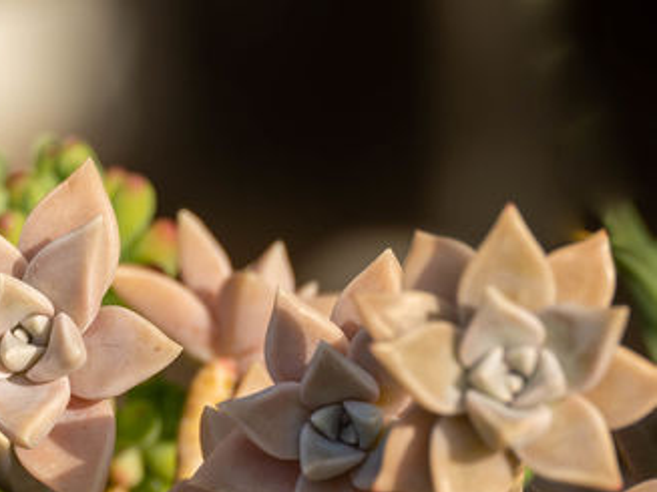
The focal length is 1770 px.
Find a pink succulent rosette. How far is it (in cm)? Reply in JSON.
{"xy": [17, 334], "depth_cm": 35.2}
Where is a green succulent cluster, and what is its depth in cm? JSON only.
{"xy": [37, 181], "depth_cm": 50.8}
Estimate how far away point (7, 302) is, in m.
0.344
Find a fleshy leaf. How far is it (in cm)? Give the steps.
Location: (73, 217)
Edges: (45, 197), (119, 254)
Span in pixels = √((119 - 45)² + (254 - 197)²) = 93 px
Actual span ≈ 1.9 cm
Distance from the camera = focal length × actual span / span in pixels = 1770 × 1.9 / 93 = 36.2 cm
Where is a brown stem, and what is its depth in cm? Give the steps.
Location: (197, 400)
Edges: (177, 478), (222, 360)
Span in pixels = √((222 - 177)² + (478 - 360)²) = 126 px
Actual span ≈ 3.2 cm
Distance from the camera = focal length × actual span / span in pixels = 1770 × 3.2 / 126 = 45.0 cm
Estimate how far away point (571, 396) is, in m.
0.303
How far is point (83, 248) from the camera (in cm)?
34.1
